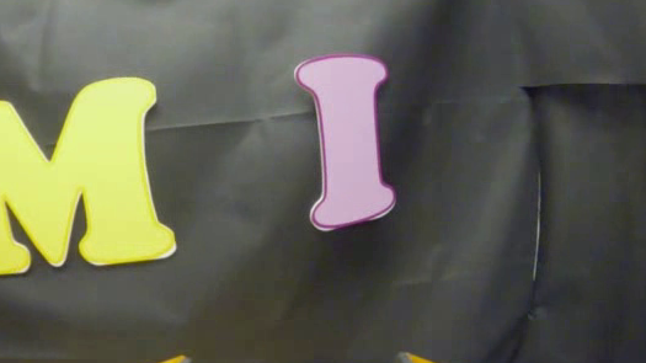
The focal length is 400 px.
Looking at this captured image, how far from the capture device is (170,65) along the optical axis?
0.691 m

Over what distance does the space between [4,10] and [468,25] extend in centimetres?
112.0

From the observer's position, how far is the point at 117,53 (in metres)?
0.654

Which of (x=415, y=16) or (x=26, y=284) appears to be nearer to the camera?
(x=26, y=284)

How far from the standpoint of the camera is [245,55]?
29.59 inches

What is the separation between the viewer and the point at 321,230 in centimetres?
81.4

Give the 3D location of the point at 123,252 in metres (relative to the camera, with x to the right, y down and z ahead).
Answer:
(-0.374, 0.150, 0.665)

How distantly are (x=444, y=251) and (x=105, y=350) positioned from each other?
81.7cm

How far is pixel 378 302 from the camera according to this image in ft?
2.858

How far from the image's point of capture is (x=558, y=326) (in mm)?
895

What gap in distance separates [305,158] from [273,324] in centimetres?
39.9

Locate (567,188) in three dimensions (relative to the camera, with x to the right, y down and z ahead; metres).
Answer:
(0.651, 0.013, 0.907)

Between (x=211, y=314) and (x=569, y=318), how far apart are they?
0.921 metres

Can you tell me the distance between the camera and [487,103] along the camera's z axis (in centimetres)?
95.7

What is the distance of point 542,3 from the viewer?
0.889 meters

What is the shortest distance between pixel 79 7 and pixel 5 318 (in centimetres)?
72.7

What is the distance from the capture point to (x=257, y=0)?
75.6 centimetres

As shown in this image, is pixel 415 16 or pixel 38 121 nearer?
pixel 38 121

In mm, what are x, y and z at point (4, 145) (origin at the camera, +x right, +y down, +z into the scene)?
(-596, -87, 565)

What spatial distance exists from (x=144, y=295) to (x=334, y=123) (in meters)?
0.553

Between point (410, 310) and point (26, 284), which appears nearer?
point (26, 284)
